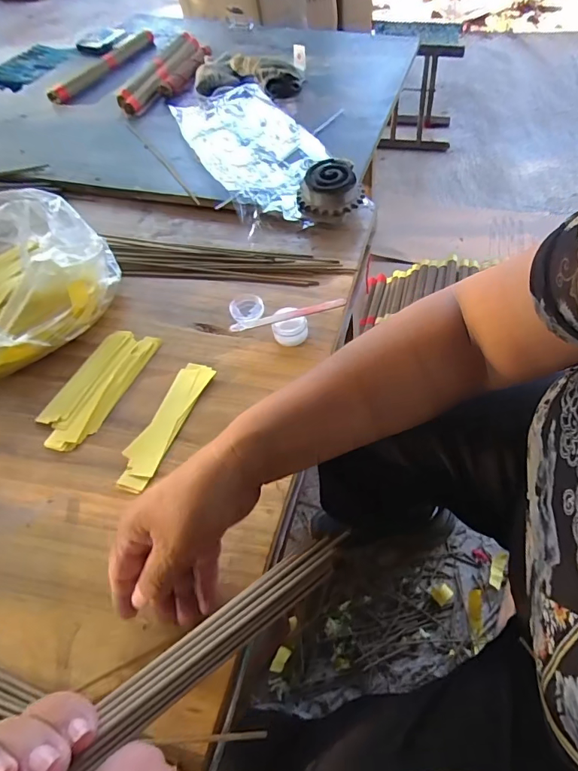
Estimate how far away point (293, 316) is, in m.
0.448
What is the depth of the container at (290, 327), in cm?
46.0
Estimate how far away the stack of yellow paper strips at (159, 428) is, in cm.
40.4
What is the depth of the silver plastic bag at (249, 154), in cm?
65.0
